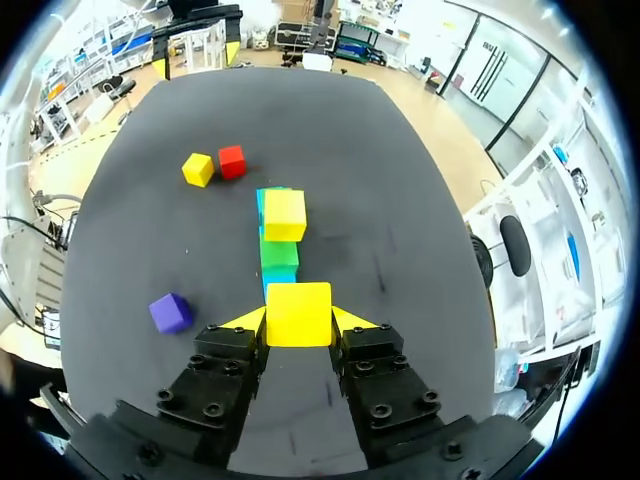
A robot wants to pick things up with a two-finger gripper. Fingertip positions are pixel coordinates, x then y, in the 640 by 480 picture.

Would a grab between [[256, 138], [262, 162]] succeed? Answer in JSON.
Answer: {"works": false, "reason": "misses"}

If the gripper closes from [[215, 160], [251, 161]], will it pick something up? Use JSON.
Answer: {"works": true}

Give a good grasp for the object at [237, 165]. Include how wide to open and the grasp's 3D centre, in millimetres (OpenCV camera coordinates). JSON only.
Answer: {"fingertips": [[217, 171], [248, 164]], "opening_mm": 43, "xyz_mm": [-99, -88, 263]}

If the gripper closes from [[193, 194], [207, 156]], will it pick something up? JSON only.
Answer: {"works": true}

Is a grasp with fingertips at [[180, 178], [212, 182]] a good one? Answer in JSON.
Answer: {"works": true}

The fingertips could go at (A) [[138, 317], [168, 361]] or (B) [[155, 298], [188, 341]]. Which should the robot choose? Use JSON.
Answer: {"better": "B", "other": "misses"}

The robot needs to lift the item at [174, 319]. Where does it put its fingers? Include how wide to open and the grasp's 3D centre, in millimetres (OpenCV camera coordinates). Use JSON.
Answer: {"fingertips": [[164, 291], [188, 340]], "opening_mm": 58, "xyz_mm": [-132, 83, 172]}

